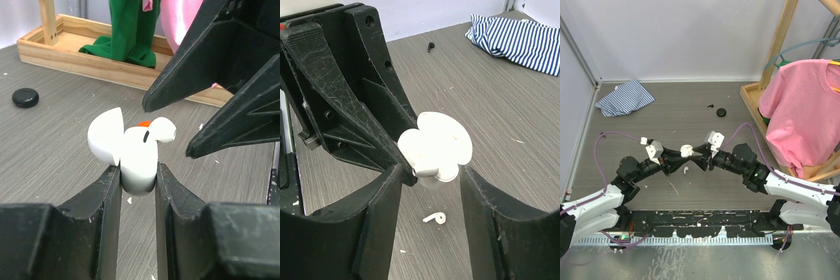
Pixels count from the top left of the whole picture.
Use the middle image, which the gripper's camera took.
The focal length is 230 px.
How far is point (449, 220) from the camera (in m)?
0.334
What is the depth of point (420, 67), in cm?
55.3
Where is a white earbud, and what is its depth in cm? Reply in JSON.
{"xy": [436, 217], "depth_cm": 33.0}
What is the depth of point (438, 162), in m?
0.152
